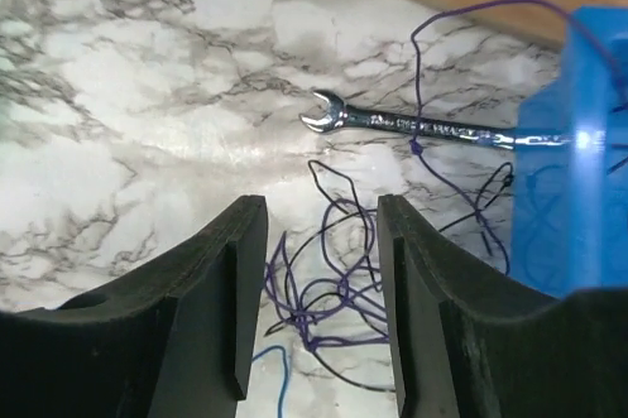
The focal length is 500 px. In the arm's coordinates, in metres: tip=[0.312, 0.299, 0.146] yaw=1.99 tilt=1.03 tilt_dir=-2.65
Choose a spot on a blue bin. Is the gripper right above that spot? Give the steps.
Blue bin: at (593, 227)
Going straight down, the gripper lands at: (359, 213)
Error right in the picture ~ 0.082 m
Error up in the picture ~ -0.007 m
Picture right, in the arm's axes = (cos(yaw), sin(yaw)) = (cos(1.99), sin(1.99)) = (-0.407, 0.913)
Picture up, in the arm's axes = (-sin(yaw), cos(yaw)) = (-0.913, -0.407)
Move = error right * picture right + error up * picture up = 0.082 * (-0.407, 0.913) + (-0.007) * (-0.913, -0.407) = (-0.027, 0.078) m
New position = tip + move = (0.312, 0.299) + (-0.027, 0.078) = (0.285, 0.377) m
Distance to move = sqrt((-0.027)**2 + 0.078**2) = 0.083 m
Lined up (within 0.02 m)? 0.083 >= 0.02, so no
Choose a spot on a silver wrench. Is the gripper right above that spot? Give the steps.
Silver wrench: at (340, 115)
Going straight down, the gripper lands at: (359, 213)
Error right in the picture ~ -0.009 m
Error up in the picture ~ 0.054 m
Picture right, in the arm's axes = (cos(yaw), sin(yaw)) = (cos(1.99), sin(1.99)) = (-0.407, 0.913)
Picture up, in the arm's axes = (-sin(yaw), cos(yaw)) = (-0.913, -0.407)
Move = error right * picture right + error up * picture up = -0.009 * (-0.407, 0.913) + 0.054 * (-0.913, -0.407) = (-0.046, -0.030) m
New position = tip + move = (0.312, 0.299) + (-0.046, -0.030) = (0.266, 0.269) m
Distance to move = sqrt((-0.046)**2 + (-0.030)**2) = 0.055 m
Lined up (within 0.02 m)? 0.055 >= 0.02, so no
